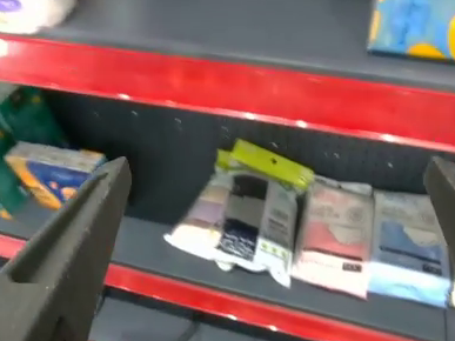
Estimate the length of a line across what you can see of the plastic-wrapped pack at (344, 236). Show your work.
Real size ≈ 13.1 cm
Edge pixels: (302, 229), (371, 242)
Size in the image = √((371 - 302)² + (242 - 229)²) = 70 px
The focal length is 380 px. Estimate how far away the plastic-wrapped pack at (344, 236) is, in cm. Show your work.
Depth = focal length · real size / size in the image = 380 · 13.1 / 70 = 71.1 cm
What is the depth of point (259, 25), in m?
0.34
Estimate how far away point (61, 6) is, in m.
0.34
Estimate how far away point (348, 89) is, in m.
0.29
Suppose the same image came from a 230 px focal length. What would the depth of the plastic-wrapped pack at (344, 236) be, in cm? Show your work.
Depth = focal length · real size / size in the image = 230 · 13.1 / 70 = 43.0 cm
